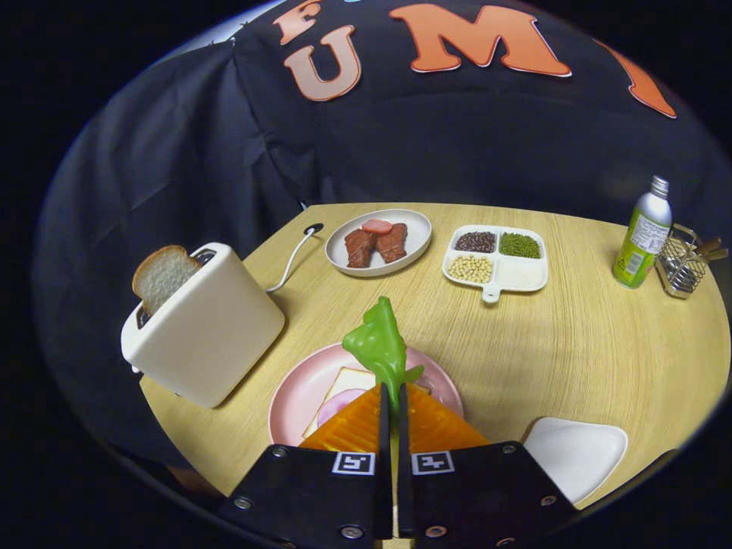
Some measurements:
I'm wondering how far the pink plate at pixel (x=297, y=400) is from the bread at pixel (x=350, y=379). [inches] Approx. 2.9 in.
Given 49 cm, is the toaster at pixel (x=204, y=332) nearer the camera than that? Yes.
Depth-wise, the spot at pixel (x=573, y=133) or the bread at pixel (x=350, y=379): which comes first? The bread at pixel (x=350, y=379).
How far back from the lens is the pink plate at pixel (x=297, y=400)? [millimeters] Approx. 245 mm.
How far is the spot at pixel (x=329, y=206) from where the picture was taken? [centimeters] Approx. 75.6 cm.
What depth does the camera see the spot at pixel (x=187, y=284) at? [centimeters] Approx. 23.2 cm.
